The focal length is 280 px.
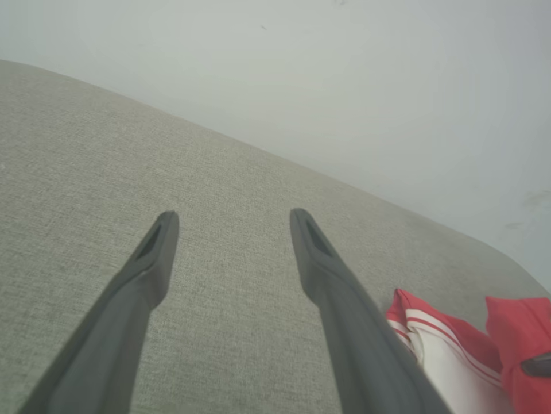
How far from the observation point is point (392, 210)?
19.50 inches

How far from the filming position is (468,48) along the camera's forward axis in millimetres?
570

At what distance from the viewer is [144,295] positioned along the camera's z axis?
73 millimetres

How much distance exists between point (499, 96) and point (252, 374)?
76.2cm

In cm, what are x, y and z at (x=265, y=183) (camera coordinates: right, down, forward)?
(-1.4, -3.1, 36.0)

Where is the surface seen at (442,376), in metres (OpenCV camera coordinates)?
(0.123, 0.125, 0.221)

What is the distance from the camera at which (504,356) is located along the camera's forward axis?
221 mm

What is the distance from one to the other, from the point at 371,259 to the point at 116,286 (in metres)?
0.300

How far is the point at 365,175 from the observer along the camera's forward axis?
716 millimetres

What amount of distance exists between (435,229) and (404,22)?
0.385 metres

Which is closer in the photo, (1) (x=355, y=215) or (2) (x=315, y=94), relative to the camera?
(1) (x=355, y=215)

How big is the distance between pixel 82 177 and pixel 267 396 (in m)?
0.215

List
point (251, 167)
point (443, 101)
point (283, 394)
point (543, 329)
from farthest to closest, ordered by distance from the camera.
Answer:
1. point (443, 101)
2. point (251, 167)
3. point (543, 329)
4. point (283, 394)

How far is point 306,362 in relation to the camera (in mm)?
199

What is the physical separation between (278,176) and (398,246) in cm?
18.1

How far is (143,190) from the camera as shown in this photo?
24.4 cm

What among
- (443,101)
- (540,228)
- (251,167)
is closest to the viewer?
(251,167)

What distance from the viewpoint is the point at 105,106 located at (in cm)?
34.4

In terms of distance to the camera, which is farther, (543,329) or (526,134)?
(526,134)

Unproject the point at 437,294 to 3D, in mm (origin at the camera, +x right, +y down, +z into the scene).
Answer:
(179, 97, 334)

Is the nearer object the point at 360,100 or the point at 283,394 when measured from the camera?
the point at 283,394

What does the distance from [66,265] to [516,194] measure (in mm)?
1005

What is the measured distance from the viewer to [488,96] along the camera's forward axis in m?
0.633
